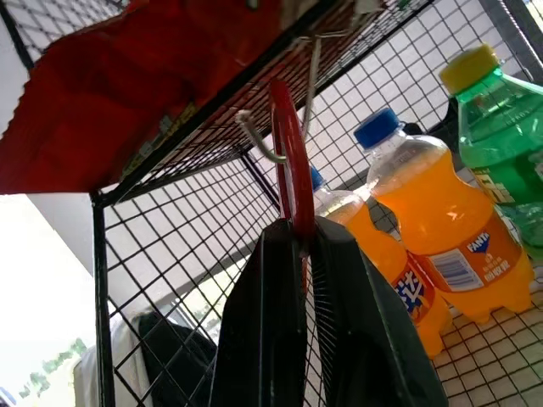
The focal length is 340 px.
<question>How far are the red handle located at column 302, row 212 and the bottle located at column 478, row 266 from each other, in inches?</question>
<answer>6.7</answer>
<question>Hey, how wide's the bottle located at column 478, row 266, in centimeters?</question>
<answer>5.5</answer>
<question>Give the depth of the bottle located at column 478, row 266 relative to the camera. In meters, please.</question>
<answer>0.204</answer>
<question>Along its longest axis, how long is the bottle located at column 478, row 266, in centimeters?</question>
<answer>15.4</answer>
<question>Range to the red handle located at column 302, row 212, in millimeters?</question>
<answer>87</answer>
